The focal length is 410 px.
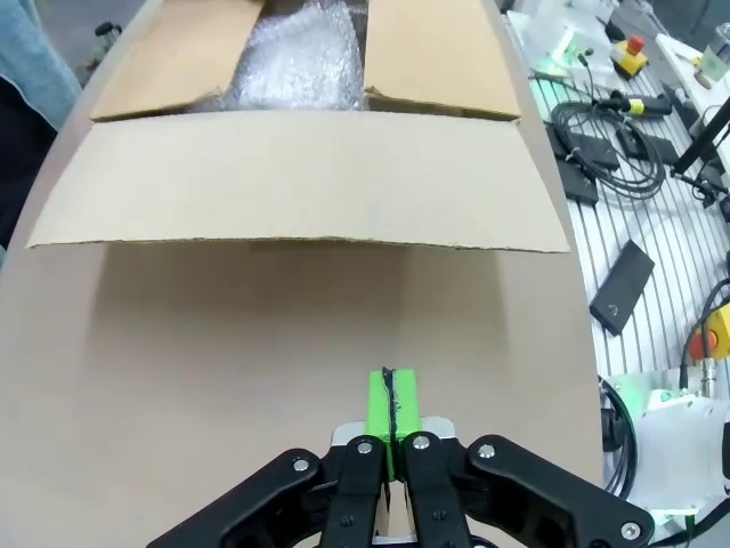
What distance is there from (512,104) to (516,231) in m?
0.144

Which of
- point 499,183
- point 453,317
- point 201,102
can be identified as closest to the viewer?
point 499,183

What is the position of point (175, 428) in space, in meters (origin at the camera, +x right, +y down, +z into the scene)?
(-0.145, 0.116, 0.283)

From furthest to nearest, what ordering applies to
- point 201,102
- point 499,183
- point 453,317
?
1. point 453,317
2. point 201,102
3. point 499,183

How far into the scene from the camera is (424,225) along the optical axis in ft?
0.692

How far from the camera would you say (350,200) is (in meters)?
0.219

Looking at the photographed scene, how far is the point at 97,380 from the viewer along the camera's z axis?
0.955 feet

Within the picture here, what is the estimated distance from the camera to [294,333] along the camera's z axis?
12.59 inches

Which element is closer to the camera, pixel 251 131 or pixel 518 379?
pixel 251 131

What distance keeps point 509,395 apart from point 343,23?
1.187 feet

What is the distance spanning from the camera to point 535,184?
242 millimetres

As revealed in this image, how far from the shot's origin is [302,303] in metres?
0.330

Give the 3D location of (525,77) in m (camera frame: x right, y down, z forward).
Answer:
(0.215, -0.265, 0.470)

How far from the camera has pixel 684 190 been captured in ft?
1.994

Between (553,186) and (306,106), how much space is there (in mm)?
266

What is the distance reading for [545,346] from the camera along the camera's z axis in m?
0.326

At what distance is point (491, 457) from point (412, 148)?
20.3 centimetres

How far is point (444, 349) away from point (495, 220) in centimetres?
13.6

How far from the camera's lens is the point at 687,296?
0.517 m

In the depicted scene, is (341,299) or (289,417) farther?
(341,299)

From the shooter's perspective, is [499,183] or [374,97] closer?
[499,183]

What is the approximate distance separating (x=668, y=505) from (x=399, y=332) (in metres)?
0.393

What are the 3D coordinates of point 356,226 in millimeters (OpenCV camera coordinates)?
(-3, -26, 207)
